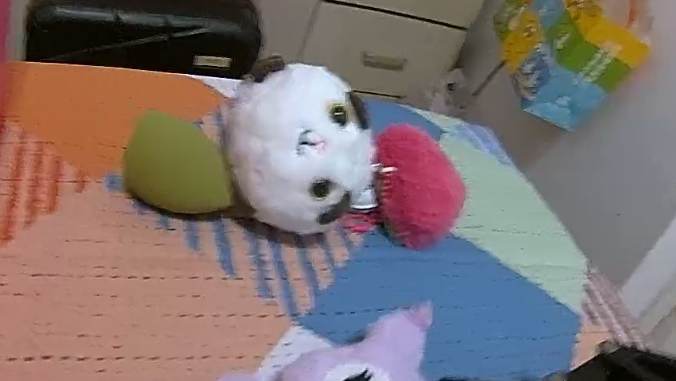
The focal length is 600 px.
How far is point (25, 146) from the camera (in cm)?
25.9
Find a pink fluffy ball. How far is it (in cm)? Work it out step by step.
Position in the image: (419, 187)
Edges: (416, 248), (423, 131)
Span in pixels = sqrt((423 - 416)^2 + (248 - 131)^2) = 117 px
Physical span ≈ 6.3 cm
Distance from the camera = focal length * physical span / span in pixels = 600 * 6.3 / 117 = 32.3 cm
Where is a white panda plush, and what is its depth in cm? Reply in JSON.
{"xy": [296, 151], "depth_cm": 24.1}
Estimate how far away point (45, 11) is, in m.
0.666
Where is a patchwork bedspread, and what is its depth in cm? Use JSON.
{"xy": [110, 293], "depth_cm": 21.9}
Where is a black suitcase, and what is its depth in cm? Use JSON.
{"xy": [141, 20], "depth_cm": 72.0}
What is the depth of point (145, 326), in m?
0.215
